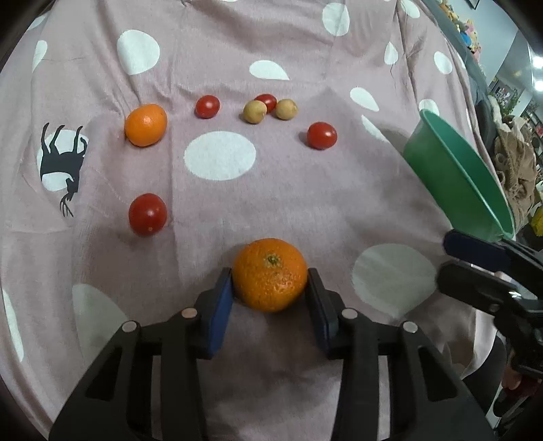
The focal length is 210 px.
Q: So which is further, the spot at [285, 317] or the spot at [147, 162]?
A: the spot at [147, 162]
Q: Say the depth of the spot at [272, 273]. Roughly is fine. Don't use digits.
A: ninety-eight millimetres
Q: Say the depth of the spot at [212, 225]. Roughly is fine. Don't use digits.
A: one hundred forty-two millimetres
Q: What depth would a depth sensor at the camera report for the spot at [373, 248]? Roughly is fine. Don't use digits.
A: one hundred forty-seven millimetres
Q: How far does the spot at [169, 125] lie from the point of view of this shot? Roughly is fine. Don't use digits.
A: one hundred ninety-three millimetres
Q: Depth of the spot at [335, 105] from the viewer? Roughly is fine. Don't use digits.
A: two hundred thirty millimetres
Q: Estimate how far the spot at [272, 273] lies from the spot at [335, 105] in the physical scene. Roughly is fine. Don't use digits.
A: two hundred thirty-five millimetres
